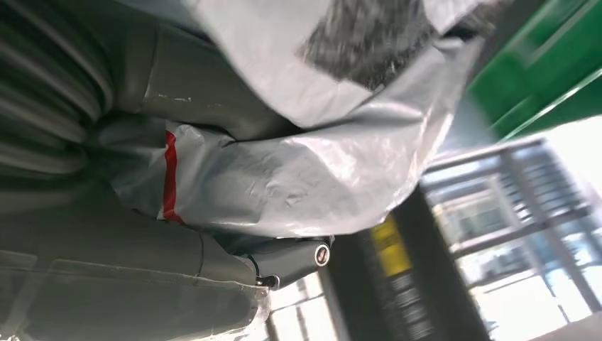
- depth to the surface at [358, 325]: 12 inches
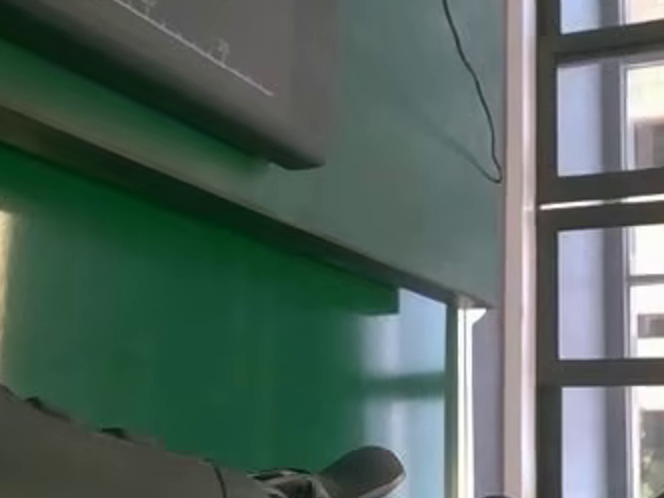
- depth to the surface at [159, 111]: 17 inches
